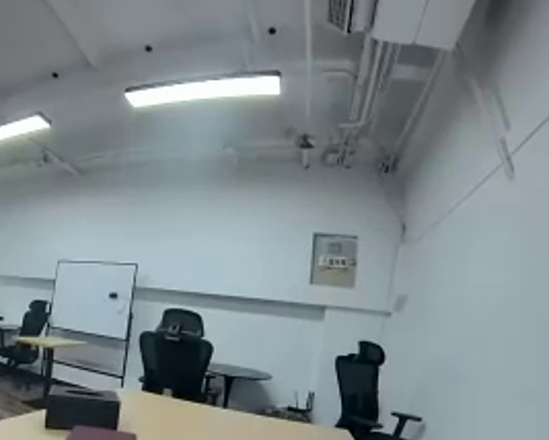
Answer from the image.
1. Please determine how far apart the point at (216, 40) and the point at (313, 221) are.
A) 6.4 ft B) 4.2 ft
A)
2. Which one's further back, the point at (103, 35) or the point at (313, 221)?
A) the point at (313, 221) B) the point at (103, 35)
A)
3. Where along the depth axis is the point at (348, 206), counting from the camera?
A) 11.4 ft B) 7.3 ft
A)
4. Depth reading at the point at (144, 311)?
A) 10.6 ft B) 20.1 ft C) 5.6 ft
A)
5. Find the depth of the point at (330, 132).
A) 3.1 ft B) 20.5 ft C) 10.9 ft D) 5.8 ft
C)
